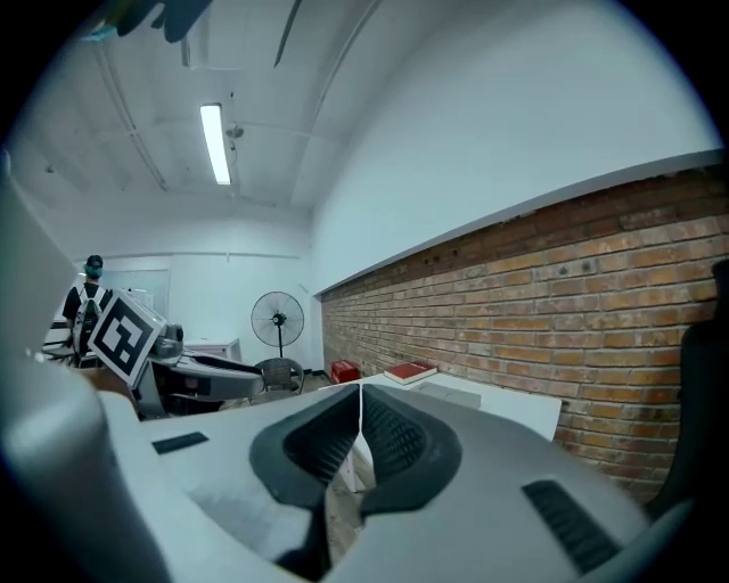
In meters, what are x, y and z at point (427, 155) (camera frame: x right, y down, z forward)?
(0.316, -0.692, 0.701)

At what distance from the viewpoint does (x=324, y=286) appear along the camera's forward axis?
2.142 metres

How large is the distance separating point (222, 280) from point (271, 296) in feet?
3.081

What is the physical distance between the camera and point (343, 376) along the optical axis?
60.66 inches

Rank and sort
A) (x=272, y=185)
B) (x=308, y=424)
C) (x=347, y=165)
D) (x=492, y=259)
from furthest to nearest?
1. (x=272, y=185)
2. (x=347, y=165)
3. (x=492, y=259)
4. (x=308, y=424)

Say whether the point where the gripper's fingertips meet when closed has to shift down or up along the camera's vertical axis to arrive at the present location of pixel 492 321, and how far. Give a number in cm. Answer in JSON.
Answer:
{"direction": "down", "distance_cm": 6.4}

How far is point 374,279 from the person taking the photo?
1.407m

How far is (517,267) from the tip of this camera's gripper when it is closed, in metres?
0.731

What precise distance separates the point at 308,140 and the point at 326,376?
322.4cm

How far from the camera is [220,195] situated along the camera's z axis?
7.372 feet

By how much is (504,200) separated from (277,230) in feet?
10.087

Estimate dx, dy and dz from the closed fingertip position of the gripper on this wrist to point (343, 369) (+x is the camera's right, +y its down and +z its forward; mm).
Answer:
(-197, 682, 1458)

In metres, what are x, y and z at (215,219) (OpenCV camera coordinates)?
(-2.482, -1.233, 2.208)

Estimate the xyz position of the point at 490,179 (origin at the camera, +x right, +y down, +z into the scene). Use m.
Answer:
(0.449, -0.407, 0.468)

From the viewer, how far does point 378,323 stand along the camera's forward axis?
52.28 inches

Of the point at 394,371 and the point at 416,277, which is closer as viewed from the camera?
the point at 394,371

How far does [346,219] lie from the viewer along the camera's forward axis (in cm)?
156.0

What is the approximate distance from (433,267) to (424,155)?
59.6 cm

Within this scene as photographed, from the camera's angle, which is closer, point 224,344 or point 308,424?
point 308,424

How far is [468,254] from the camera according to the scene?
2.319ft

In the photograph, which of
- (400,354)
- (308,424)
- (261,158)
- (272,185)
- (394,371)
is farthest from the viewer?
(272,185)

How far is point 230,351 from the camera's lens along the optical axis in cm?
177.4

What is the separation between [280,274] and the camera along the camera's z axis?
263.3cm

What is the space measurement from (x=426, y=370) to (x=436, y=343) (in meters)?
0.153

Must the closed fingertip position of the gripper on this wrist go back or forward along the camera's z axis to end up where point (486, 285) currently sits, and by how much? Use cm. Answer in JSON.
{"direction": "forward", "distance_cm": 52.6}

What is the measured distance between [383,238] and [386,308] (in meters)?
0.495

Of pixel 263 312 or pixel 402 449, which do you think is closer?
pixel 402 449
